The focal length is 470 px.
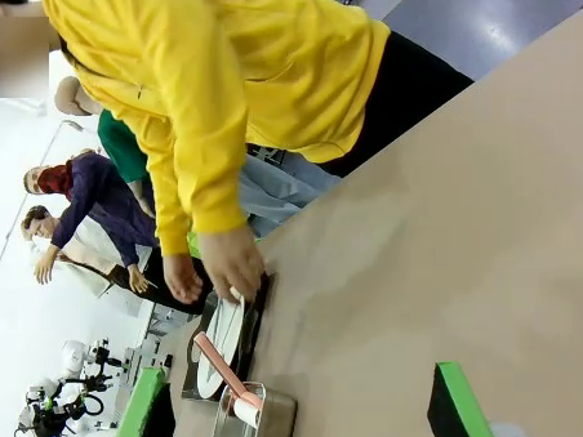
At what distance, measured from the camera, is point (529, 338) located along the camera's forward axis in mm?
320

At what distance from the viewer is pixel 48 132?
14.903 feet

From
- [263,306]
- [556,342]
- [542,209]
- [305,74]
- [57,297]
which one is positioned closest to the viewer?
[556,342]

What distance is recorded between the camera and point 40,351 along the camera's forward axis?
4146mm

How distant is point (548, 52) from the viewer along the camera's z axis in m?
0.415

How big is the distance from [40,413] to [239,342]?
1.914 ft

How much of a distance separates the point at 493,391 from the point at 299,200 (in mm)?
1920

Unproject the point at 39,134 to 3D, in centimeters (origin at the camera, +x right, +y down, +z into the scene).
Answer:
(-271.4, -94.4, 449.7)

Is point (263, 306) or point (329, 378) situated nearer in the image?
point (329, 378)

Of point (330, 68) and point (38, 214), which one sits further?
point (38, 214)

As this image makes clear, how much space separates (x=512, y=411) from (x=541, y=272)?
0.113m

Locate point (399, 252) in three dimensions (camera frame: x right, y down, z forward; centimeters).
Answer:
(12.6, 3.8, 53.6)

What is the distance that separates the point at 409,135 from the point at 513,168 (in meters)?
0.225

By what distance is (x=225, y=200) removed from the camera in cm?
63.2

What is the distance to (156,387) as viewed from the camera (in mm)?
125

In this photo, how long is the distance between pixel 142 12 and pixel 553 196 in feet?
1.879

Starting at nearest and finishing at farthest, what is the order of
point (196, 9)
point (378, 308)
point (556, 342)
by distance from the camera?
point (556, 342) < point (378, 308) < point (196, 9)

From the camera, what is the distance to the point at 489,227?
0.412 m

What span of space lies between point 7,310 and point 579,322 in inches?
195.69

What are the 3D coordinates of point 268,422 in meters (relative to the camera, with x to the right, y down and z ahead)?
(-0.031, 0.262, 0.563)

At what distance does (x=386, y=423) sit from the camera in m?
0.428

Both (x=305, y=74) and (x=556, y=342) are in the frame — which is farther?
(x=305, y=74)

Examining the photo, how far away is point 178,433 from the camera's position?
3.545 feet
